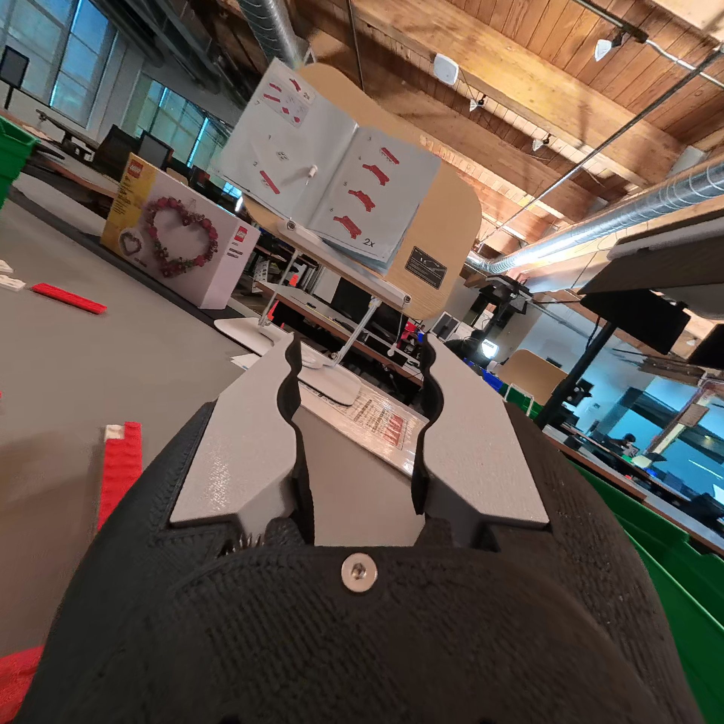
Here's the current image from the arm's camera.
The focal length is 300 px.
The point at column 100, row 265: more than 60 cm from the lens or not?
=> Nope
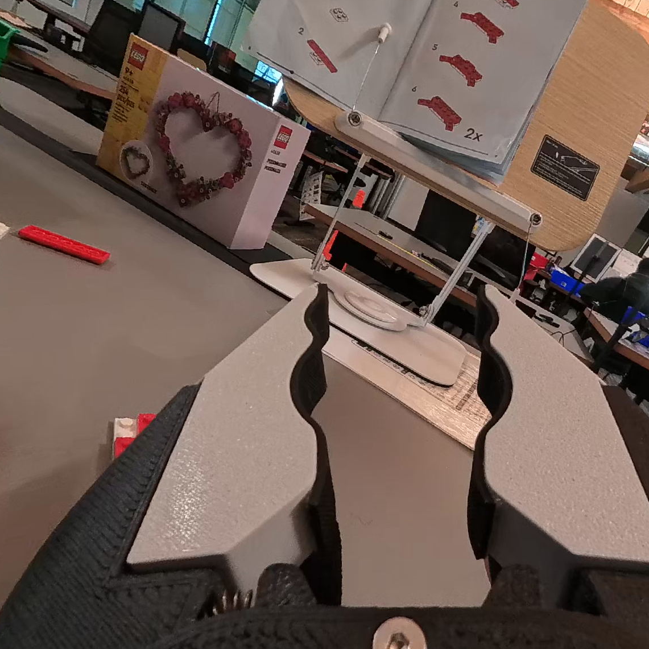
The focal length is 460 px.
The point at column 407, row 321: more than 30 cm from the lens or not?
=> Yep
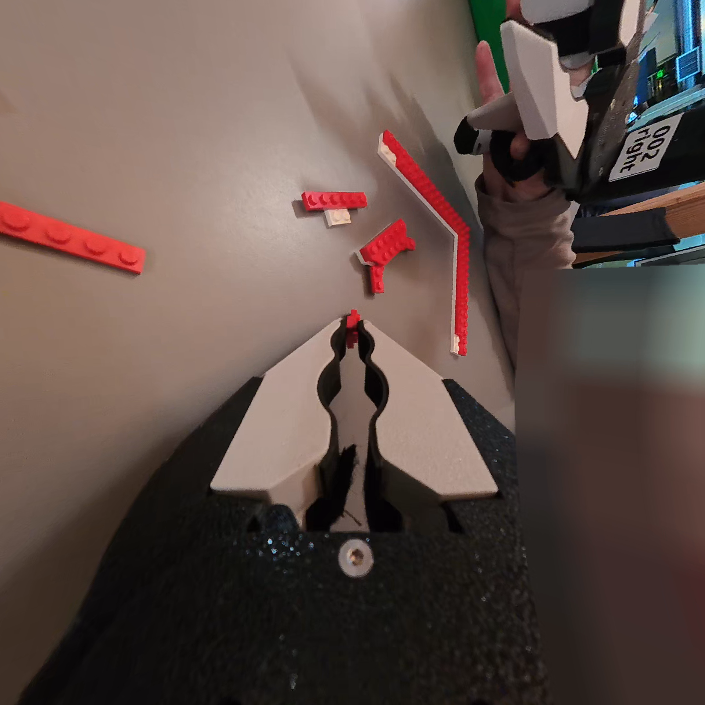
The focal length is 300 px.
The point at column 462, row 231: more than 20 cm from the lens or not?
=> Yep
